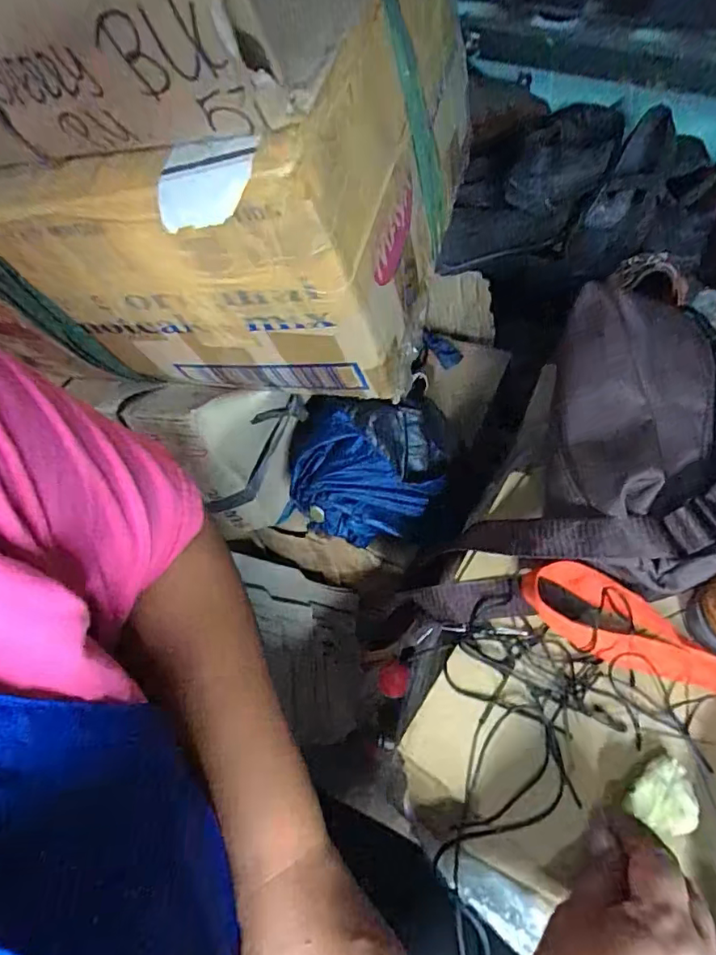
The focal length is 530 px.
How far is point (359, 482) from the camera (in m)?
0.444
